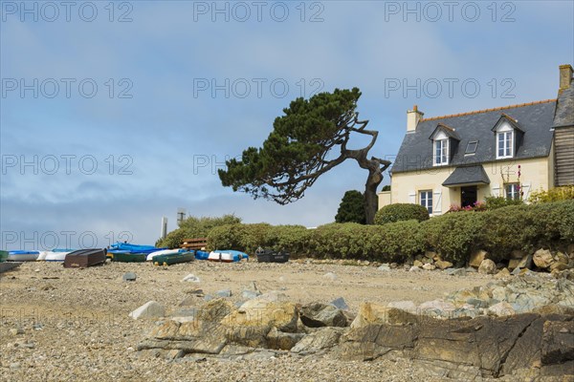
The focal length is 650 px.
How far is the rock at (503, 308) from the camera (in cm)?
895.3
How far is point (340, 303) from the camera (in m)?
10.586
